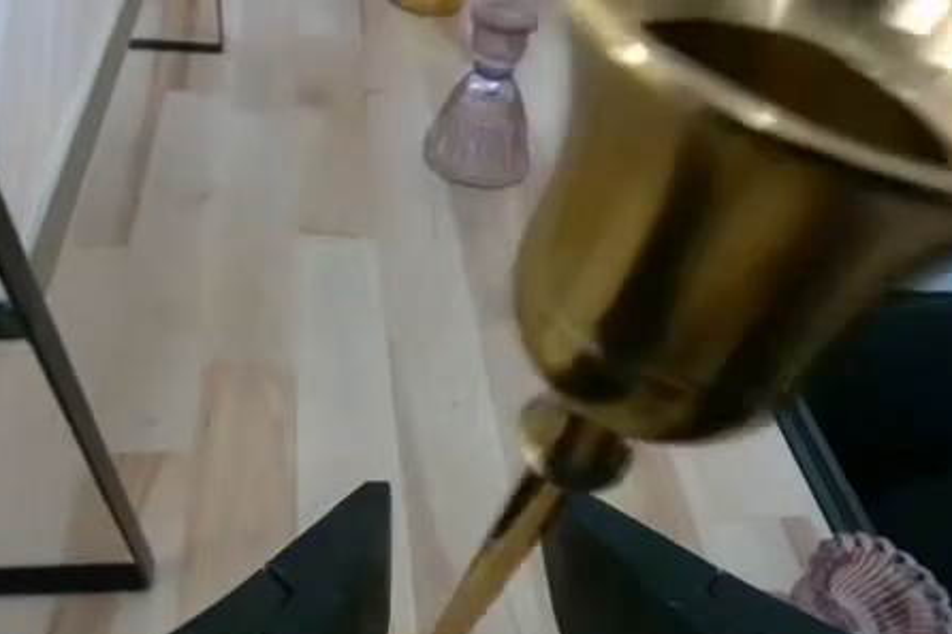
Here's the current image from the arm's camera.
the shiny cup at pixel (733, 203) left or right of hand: Right
